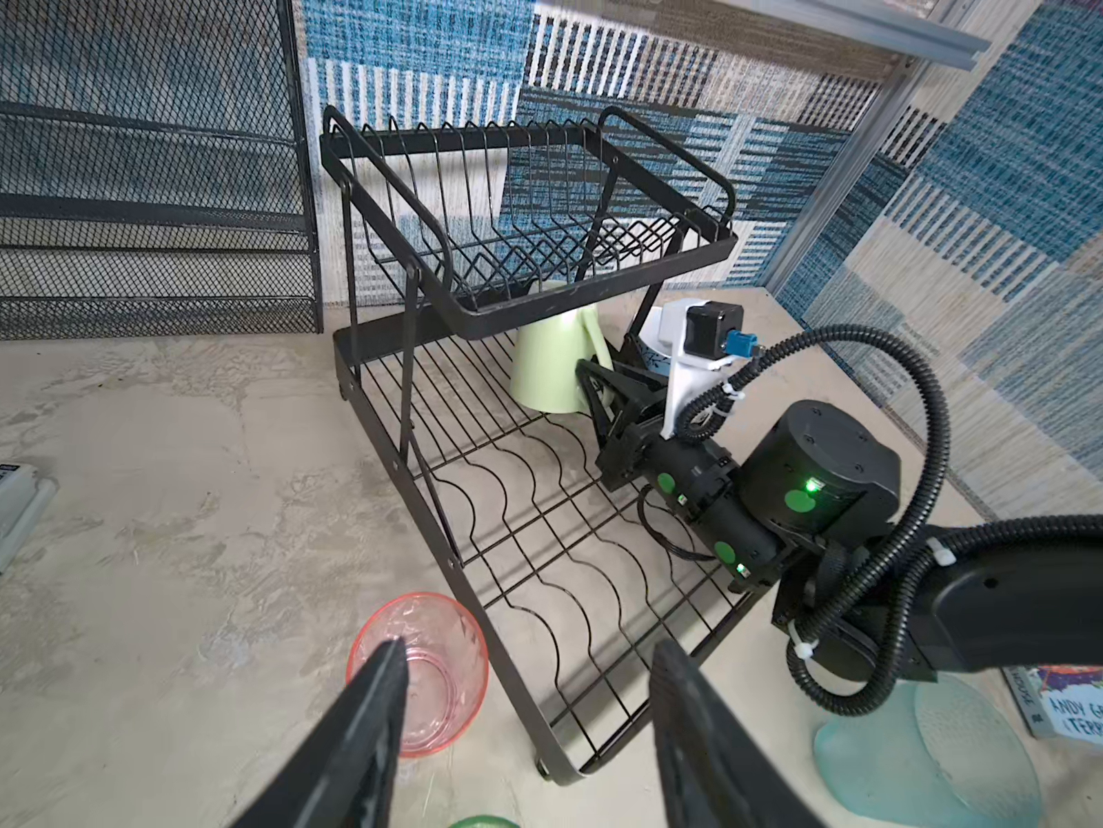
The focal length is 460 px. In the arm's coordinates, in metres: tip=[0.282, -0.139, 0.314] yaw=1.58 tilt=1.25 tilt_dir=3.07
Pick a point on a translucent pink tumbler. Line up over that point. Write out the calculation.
Translucent pink tumbler: pixel (442, 667)
Going straight down, the gripper lands at: (431, 817)
Offset right in the picture: about -0.004 m
Offset up in the picture: about 0.084 m
Picture right, in the arm's axes = (cos(yaw), sin(yaw)) = (cos(1.58), sin(1.58)) = (-0.009, 1.000)
Picture up, in the arm's axes = (-sin(yaw), cos(yaw)) = (-1.000, -0.009)
Move = offset right * picture right + offset up * picture up = -0.004 * (-0.009, 1.000) + 0.084 * (-1.000, -0.009) = (-0.084, -0.005) m
Target = tip + move = (0.282, -0.139) + (-0.084, -0.005) = (0.198, -0.144) m
Length of the move = sqrt((-0.084)^2 + (-0.005)^2) = 0.084 m
Lined up to begin with (within 0.02 m)? 0.084 >= 0.02, so no
